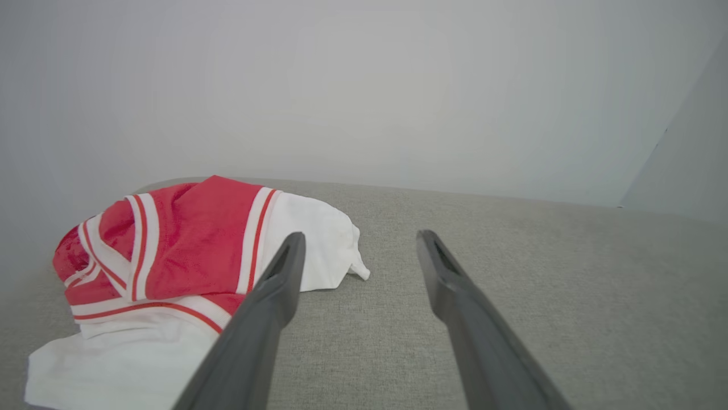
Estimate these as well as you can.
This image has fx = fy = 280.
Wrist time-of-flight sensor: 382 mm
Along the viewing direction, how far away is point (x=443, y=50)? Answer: 46.4 cm
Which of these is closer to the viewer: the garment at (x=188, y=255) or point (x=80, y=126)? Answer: The garment at (x=188, y=255)
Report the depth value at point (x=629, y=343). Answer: 23.2 cm
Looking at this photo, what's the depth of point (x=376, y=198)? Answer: 40.2 cm
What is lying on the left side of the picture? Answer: A crumpled piece of fabric
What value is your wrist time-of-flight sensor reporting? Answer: 382 mm
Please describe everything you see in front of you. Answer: A crumpled red and white striped cloth, possibly a piece of clothing, lies on a grey surface to the left. My two dark gripper fingers reach in from the bottom, and a plain pale wall is behind. The right side of the surface is empty.
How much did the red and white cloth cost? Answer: I can't tell its price from a photo.
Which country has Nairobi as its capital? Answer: Kenya
